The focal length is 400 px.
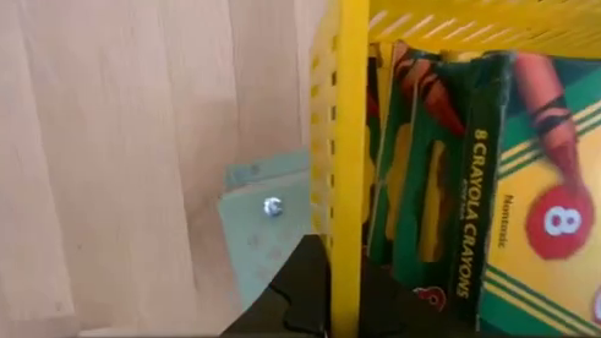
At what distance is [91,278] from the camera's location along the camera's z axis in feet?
0.988

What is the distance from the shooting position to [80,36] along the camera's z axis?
274 mm

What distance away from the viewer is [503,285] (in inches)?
4.33

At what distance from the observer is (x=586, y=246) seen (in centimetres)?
11.6

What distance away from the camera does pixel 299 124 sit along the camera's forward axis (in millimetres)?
315

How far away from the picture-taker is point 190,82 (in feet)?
0.963

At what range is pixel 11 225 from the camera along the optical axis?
0.929 feet

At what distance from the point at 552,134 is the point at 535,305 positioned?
0.048m

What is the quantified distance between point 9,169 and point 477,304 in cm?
31.0

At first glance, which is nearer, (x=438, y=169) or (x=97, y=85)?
(x=438, y=169)

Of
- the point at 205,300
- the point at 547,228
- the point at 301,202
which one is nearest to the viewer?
the point at 547,228

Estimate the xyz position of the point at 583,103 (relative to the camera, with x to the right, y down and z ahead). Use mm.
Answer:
(78, -18, 112)

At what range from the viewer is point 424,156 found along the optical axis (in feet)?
0.397

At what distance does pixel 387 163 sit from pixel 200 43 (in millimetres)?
214

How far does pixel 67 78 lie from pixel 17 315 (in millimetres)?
185

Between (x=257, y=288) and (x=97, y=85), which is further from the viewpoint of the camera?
(x=97, y=85)

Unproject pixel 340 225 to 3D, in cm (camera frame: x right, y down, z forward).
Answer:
(0.6, 0.9, 6.4)

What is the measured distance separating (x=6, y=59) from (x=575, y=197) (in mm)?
329

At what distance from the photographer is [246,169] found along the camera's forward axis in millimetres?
308

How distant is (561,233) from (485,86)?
0.048 m

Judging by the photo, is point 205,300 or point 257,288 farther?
point 205,300

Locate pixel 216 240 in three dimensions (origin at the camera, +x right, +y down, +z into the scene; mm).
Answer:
(-68, 58, 317)

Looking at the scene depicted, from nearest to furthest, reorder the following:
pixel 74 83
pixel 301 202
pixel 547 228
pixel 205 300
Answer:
pixel 547 228
pixel 301 202
pixel 74 83
pixel 205 300
